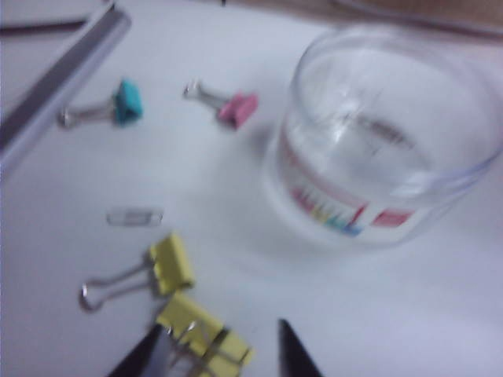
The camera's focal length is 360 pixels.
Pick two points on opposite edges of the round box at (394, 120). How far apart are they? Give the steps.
Physical size ~ 11.6 cm
Endpoints: (352, 248), (421, 39)
Size in pixels = sqrt((421 - 352)**2 + (248 - 39)**2) = 220 px
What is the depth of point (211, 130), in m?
0.23
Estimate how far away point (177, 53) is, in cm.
26.4
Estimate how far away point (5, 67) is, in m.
0.24
